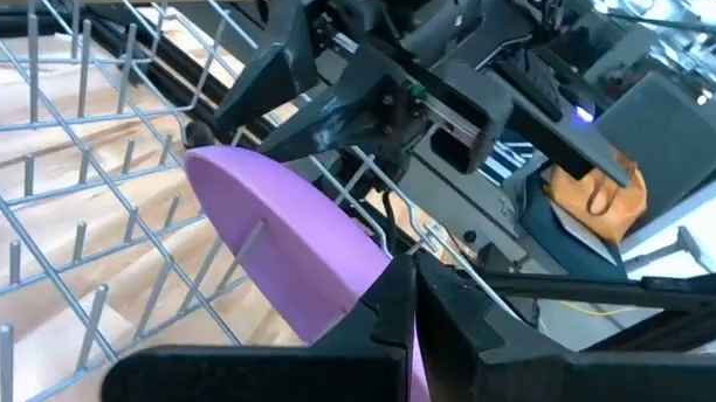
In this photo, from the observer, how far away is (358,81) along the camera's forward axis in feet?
0.635

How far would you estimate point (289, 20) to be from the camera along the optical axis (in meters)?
0.207

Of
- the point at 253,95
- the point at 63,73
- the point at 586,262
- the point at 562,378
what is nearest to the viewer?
the point at 562,378

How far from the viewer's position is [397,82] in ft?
0.607

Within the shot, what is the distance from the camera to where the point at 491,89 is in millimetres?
177

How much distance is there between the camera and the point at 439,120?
7.66 inches

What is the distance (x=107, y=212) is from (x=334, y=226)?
29.7 centimetres

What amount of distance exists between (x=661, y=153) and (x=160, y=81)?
1581 millimetres

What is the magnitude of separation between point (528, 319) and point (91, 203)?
0.548 meters

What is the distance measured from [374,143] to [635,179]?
59.98 inches

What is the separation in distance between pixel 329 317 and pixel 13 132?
0.378m

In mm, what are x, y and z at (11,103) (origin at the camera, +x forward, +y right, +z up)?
(365, -328, 92)

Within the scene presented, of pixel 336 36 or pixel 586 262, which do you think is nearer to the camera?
pixel 336 36

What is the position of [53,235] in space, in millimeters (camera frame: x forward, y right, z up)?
(306, -244, -28)

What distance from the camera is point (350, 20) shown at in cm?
21.0

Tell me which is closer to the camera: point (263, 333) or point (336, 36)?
point (336, 36)

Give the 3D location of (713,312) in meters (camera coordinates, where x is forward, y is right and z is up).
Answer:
(0.340, 0.332, -0.104)

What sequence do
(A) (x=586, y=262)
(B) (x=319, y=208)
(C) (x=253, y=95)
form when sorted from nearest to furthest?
(B) (x=319, y=208) → (C) (x=253, y=95) → (A) (x=586, y=262)

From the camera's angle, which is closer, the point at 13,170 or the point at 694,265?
the point at 13,170

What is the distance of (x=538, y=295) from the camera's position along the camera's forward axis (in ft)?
1.295

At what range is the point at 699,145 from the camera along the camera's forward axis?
1272 millimetres

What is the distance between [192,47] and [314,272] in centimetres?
57.5

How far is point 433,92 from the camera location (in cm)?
18.3
